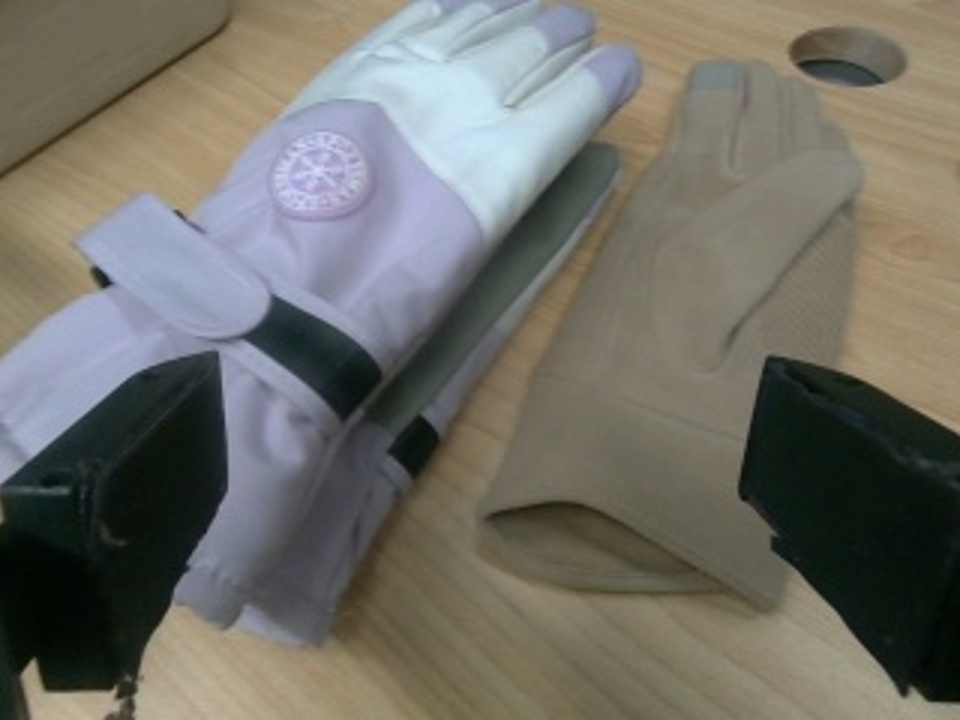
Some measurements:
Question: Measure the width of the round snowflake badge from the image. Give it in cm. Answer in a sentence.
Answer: A gripper closing on the round snowflake badge needs an opening of about 2.8 cm.

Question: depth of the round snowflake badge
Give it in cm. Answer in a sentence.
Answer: The round snowflake badge lies at roughly 18.2 cm from the camera.

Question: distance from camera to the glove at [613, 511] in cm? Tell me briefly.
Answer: The depth at the glove at [613, 511] is 17.7 cm.

